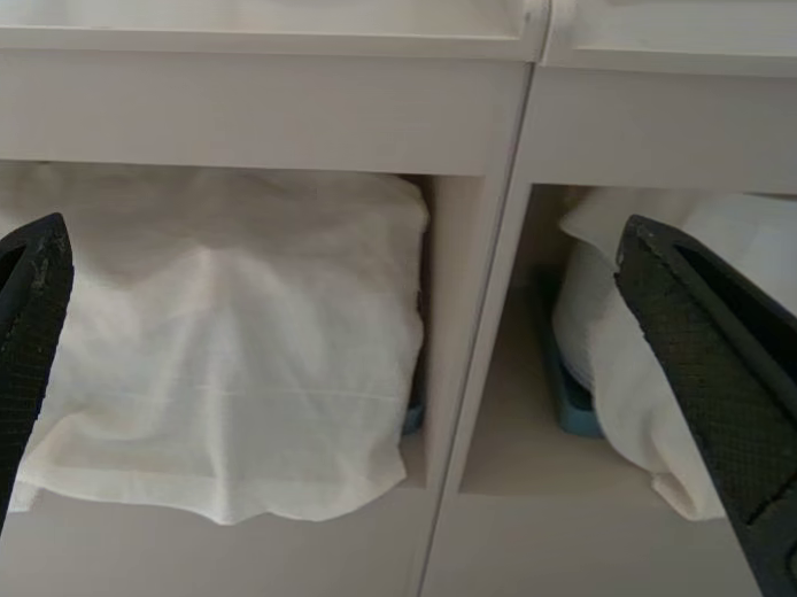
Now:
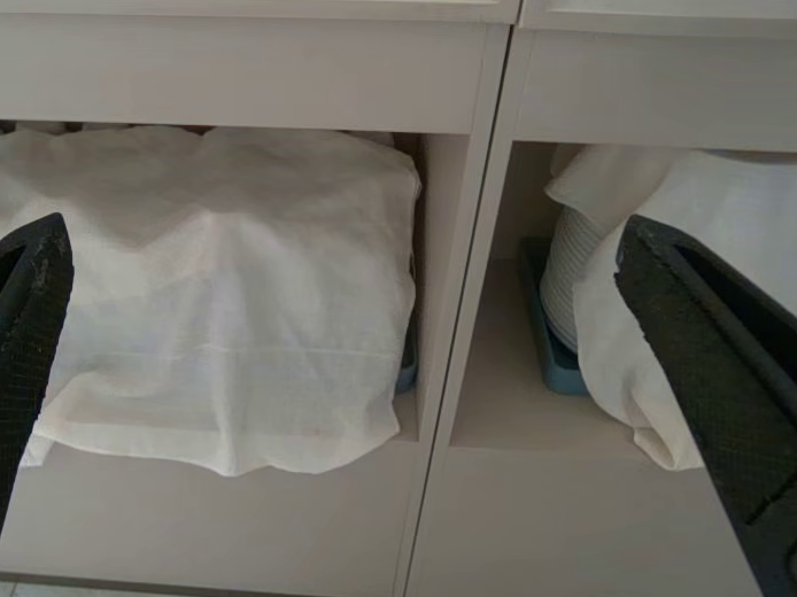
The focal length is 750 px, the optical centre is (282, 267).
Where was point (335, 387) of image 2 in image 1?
[338, 431]
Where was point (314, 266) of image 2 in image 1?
[315, 305]
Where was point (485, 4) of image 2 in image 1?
[504, 40]
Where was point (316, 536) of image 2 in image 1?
[317, 582]
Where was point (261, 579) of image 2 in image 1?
out of view
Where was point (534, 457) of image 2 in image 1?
[548, 505]
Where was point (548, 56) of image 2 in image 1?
[572, 96]
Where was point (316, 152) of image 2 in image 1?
[317, 181]
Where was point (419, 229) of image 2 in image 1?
[426, 262]
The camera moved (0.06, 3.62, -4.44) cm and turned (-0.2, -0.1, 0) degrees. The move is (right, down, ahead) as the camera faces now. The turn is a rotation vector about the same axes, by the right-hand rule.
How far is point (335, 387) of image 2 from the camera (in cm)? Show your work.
In image 1: (338, 431)
Lens distortion: small
Corrected for the turn = (338, 431) rotated by (0.2, 0.1, 0) degrees = (339, 428)
Parallax in y = 428 - 387 = 41 px
Pixels from centre = 428 - 267 = 161 px
Depth = (focal length * move down - pixels from centre * move ahead) / parallax = (750 * 3.62 - 161 * (-4.44)) / 41 = (2715 - (-714.84)) / 41 = 3429.84 / 41 = 83.7 cm
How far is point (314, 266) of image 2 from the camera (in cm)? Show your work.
In image 1: (315, 305)
Lens distortion: small
Corrected for the turn = (315, 305) rotated by (0.2, 0.1, 0) degrees = (316, 302)
Parallax in y = 302 - 266 = 36 px
Pixels from centre = 302 - 267 = 35 px
Depth = (focal length * move down - pixels from centre * move ahead) / parallax = (750 * 3.62 - 35 * (-4.44)) / 36 = (2715 - (-155.4)) / 36 = 2870.4 / 36 = 79.7 cm
